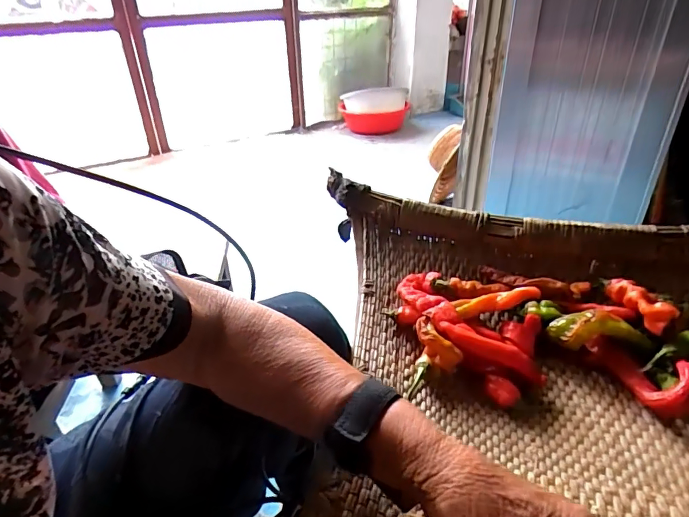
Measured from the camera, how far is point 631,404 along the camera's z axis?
432 millimetres

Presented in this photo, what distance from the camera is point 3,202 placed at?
208 mm

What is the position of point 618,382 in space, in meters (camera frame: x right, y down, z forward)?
(0.279, 0.126, 0.456)

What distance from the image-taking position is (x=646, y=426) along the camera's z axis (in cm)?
41.2

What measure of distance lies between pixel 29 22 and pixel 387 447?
2.778 m

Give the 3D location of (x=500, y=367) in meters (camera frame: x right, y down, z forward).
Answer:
(0.153, 0.107, 0.441)

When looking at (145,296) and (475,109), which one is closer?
(145,296)

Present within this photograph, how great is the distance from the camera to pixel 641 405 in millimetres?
427

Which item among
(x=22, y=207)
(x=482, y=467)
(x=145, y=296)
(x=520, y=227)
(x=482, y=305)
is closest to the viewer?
(x=22, y=207)

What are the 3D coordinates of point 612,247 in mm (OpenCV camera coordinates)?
(310, -13, 517)

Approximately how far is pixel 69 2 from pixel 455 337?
248.8 cm

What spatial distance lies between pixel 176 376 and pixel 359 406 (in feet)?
0.489

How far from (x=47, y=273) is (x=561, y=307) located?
1.583ft

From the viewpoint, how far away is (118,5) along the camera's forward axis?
6.988 ft

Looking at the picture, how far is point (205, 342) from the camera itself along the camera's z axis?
323 millimetres

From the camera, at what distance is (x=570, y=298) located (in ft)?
1.664

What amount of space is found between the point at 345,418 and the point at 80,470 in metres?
0.233

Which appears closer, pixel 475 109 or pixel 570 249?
pixel 570 249

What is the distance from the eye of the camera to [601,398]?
1.441 feet

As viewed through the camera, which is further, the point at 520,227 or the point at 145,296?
the point at 520,227

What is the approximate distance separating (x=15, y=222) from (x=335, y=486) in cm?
27.8

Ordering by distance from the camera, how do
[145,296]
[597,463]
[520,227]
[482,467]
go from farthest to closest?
[520,227] → [597,463] → [145,296] → [482,467]

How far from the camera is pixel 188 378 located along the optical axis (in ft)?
1.101
